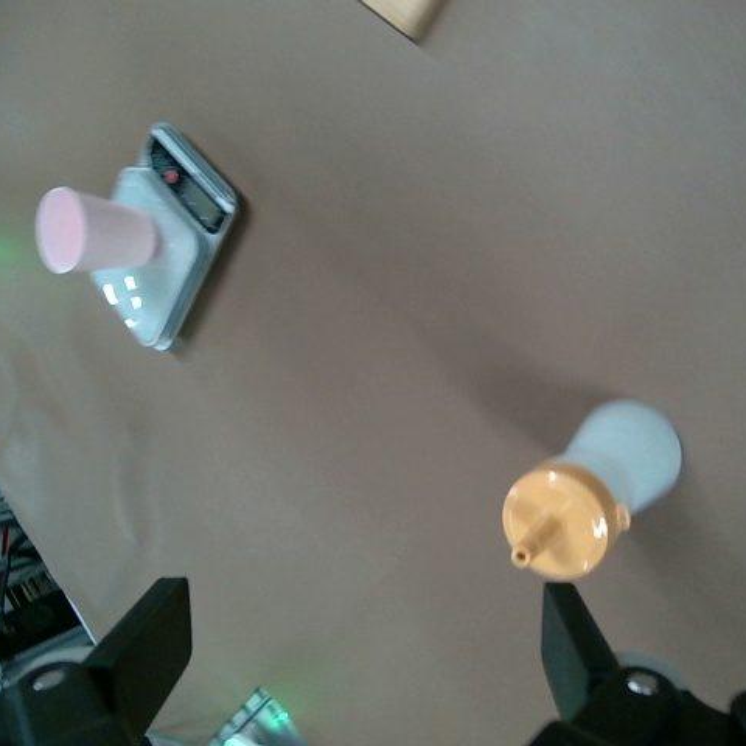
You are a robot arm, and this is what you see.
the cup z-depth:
21 in
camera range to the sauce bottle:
11 in
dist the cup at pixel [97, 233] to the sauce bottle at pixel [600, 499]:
19 in
